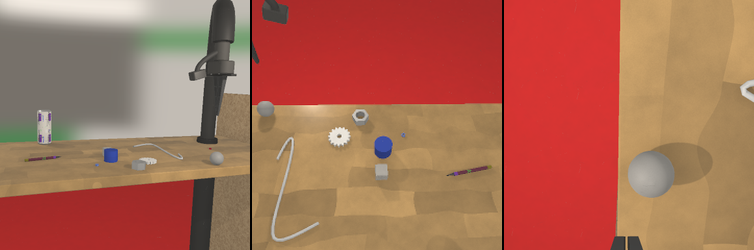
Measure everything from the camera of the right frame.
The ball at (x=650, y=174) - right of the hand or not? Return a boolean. true
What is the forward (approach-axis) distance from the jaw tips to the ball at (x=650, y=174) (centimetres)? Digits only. 11.9
